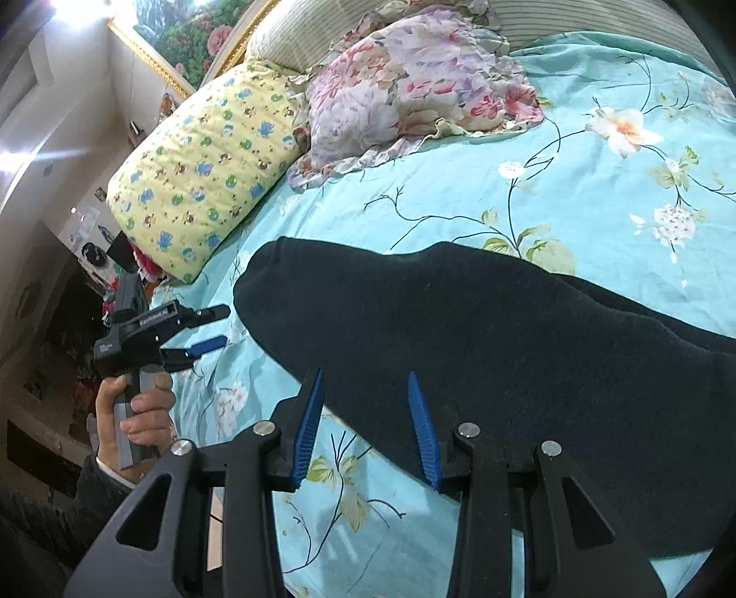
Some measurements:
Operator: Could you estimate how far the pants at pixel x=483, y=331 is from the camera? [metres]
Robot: 0.163 metres
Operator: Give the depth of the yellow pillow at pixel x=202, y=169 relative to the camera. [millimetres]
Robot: 462 millimetres
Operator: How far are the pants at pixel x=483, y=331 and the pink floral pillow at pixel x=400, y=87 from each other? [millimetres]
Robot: 364 millimetres
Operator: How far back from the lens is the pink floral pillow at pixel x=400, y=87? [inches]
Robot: 12.6 inches
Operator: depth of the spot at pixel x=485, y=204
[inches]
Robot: 9.6 inches
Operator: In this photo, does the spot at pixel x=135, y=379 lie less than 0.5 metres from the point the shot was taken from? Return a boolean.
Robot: True
